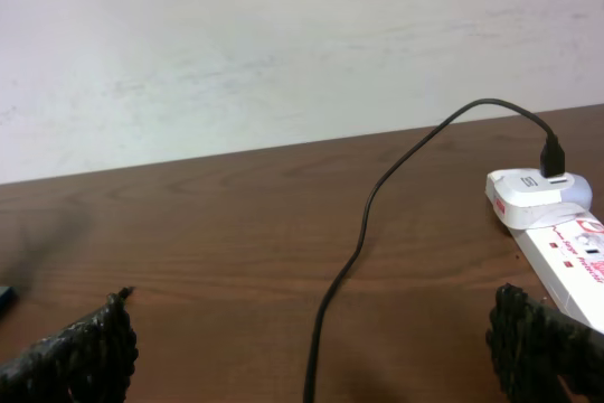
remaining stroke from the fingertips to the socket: 15.8 cm
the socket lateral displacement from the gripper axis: 21.7 cm right
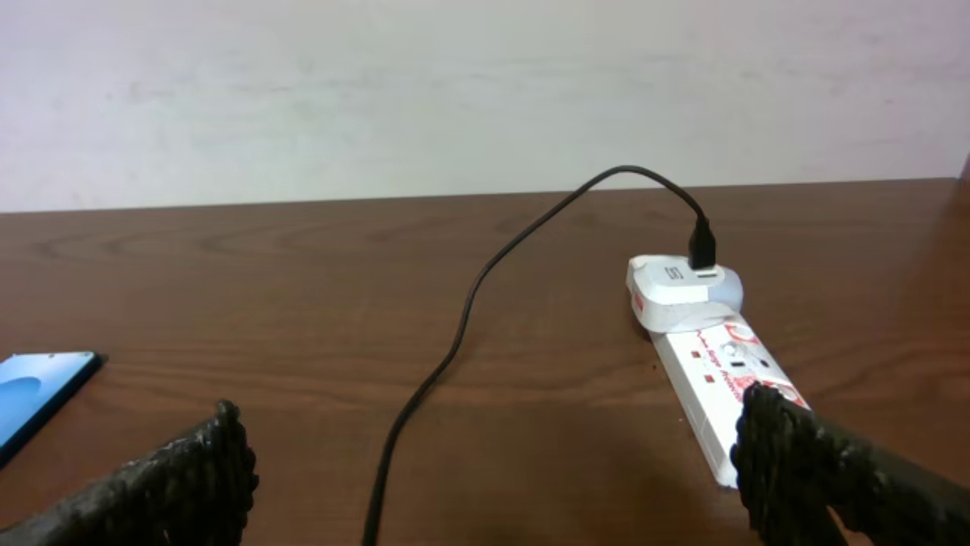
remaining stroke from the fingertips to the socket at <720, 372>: 17.7 cm
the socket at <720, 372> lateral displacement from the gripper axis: 14.7 cm right
